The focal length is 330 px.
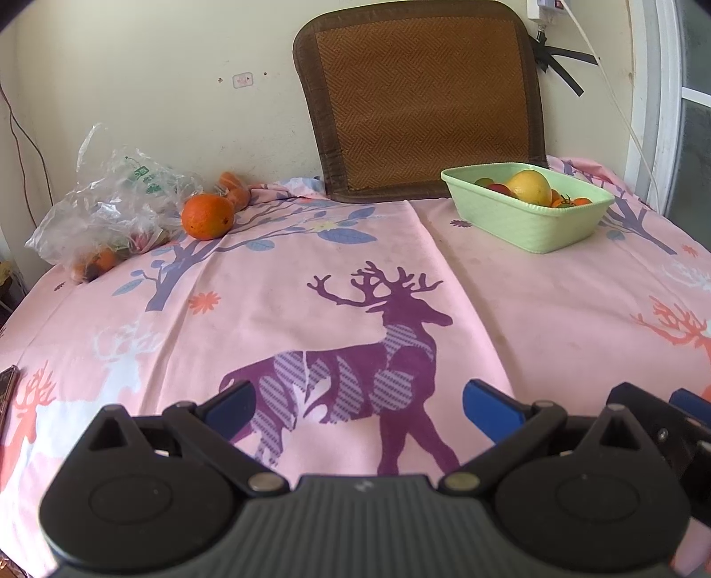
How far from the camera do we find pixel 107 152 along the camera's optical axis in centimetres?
34.8

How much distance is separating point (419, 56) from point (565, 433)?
526mm

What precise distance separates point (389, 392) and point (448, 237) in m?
0.20

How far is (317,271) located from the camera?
297 millimetres

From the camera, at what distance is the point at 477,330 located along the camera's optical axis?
210 millimetres

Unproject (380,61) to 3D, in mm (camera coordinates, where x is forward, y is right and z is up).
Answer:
(403, 25, 372)

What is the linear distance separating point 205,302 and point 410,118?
404mm

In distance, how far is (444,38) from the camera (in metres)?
0.37

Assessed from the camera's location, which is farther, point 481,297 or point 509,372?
point 481,297

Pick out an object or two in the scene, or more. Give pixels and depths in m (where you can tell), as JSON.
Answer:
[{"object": "brown woven mat", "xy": [422, 98], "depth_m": 0.438}, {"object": "carrot", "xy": [235, 189], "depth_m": 0.492}, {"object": "clear plastic bag", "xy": [106, 213]}, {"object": "white cable", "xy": [611, 90]}, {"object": "yellow fruit", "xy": [529, 187], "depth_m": 0.301}, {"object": "orange", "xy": [207, 217], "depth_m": 0.369}]

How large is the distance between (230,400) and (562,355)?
197 mm

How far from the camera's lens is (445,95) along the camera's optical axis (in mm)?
432

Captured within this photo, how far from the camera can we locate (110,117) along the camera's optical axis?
40.7cm

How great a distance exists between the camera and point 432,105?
1.452 feet

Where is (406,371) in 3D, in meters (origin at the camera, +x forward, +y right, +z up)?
(0.196, 0.026, -0.039)

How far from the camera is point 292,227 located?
0.39 meters

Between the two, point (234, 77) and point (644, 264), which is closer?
point (644, 264)

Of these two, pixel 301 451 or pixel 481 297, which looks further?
pixel 481 297
